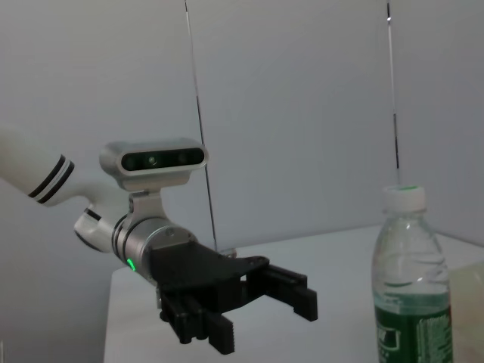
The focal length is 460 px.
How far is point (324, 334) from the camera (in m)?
0.51
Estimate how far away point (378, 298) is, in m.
0.37
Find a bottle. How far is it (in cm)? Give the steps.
Position in the image: (411, 296)
Opposite edges: (371, 277), (448, 273)
Size in pixels = sqrt((448 - 371)^2 + (277 - 273)^2) = 77 px
Real size ≈ 5.9 cm
Depth = focal length * real size / size in pixels = 460 * 5.9 / 77 = 35.2 cm
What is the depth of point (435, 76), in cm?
81.4
